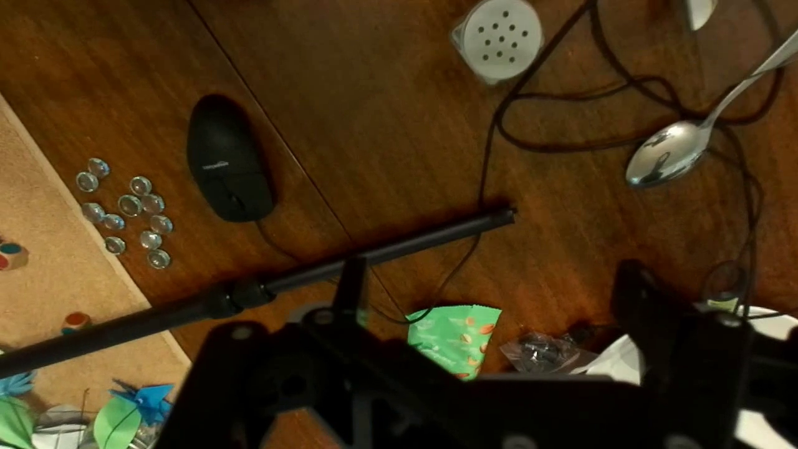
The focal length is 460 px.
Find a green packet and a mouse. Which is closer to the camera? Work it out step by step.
Green packet: pixel (455, 337), depth ~ 42.6 cm
Mouse: pixel (227, 159), depth ~ 36.4 cm
Depths: 36.4 < 42.6
Answer: mouse
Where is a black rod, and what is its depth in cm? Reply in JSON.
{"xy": [399, 246], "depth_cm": 38.3}
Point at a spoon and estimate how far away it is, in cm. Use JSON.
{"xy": [670, 153], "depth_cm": 34.2}
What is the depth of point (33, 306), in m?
0.480
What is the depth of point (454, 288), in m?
0.416
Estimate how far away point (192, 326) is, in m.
0.468
